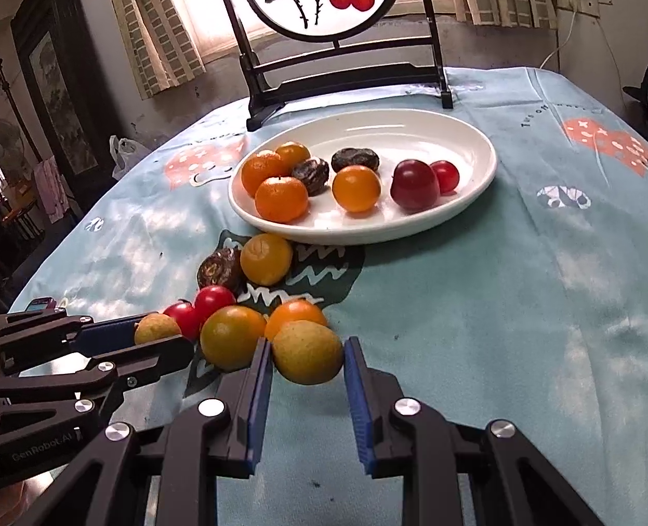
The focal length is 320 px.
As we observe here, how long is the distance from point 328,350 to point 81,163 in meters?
1.954

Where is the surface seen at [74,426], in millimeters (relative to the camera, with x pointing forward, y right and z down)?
(68, -79, 52)

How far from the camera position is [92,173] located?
1381 millimetres

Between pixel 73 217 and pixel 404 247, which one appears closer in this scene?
pixel 404 247

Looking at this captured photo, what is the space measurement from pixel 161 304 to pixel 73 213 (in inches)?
77.53

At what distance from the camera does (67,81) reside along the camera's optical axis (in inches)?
39.87

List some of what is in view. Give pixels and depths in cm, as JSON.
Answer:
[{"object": "similar yellow fruit", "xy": [308, 352], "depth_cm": 11.1}]

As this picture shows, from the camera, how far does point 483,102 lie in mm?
407

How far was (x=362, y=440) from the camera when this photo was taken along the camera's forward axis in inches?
2.90

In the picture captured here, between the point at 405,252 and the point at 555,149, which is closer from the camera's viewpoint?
the point at 405,252

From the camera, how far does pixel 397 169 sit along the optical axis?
233mm

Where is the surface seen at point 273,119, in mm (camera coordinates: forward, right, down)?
(558, -93, -273)

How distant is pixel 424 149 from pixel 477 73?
1.349 feet

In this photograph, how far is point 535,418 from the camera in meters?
0.116

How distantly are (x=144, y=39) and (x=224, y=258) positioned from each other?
1.209 meters

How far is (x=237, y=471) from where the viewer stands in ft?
0.203

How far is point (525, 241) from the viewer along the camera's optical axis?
0.656ft

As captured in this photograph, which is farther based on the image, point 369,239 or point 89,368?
point 369,239
